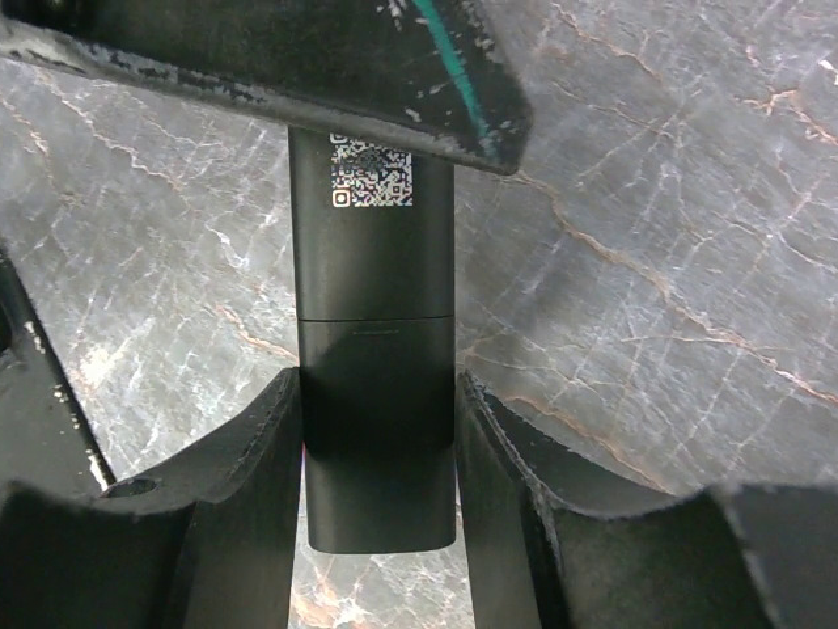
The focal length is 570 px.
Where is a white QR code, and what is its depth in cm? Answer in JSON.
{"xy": [372, 169], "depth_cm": 13.4}
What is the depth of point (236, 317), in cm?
22.2
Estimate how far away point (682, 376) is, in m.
0.170
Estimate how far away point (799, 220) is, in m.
0.165
